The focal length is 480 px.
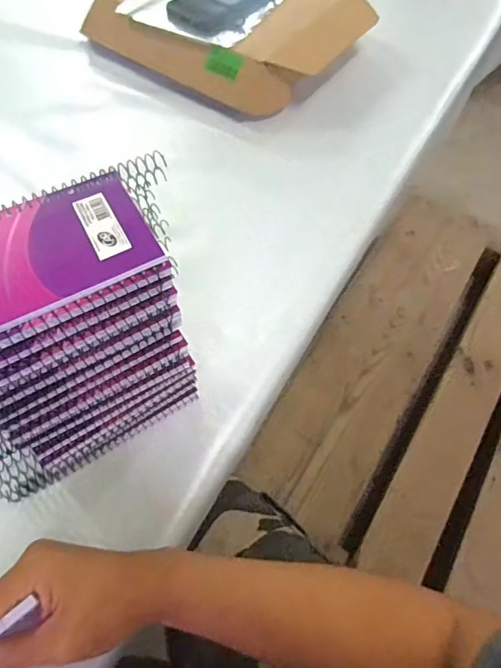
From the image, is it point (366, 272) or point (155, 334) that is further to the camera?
point (366, 272)

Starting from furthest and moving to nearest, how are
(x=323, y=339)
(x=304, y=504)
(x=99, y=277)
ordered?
1. (x=323, y=339)
2. (x=304, y=504)
3. (x=99, y=277)

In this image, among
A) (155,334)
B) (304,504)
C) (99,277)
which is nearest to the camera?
(99,277)

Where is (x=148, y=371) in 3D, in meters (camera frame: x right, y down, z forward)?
(-0.072, 0.026, 0.338)

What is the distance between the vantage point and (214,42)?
0.571 metres

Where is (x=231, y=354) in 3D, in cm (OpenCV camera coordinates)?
(-1.7, 1.7, 44.0)

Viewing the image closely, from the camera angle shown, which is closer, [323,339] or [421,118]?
[421,118]

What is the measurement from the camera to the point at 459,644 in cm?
30.9

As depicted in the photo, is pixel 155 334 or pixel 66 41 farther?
pixel 66 41

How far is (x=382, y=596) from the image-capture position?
322 mm

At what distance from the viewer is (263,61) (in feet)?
1.831

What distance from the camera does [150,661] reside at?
601 millimetres

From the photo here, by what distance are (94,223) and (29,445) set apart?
163mm

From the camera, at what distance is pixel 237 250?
0.511m

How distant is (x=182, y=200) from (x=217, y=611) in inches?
15.91

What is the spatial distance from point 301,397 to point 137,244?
0.859 metres

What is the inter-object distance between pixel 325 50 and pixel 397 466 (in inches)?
32.11

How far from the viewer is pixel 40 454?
0.339 meters

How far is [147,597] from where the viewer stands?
308 mm

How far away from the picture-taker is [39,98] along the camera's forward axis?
63.0 cm

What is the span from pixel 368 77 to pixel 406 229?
0.763 metres

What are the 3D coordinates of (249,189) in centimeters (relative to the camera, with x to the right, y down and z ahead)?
(-0.1, -17.1, 56.1)
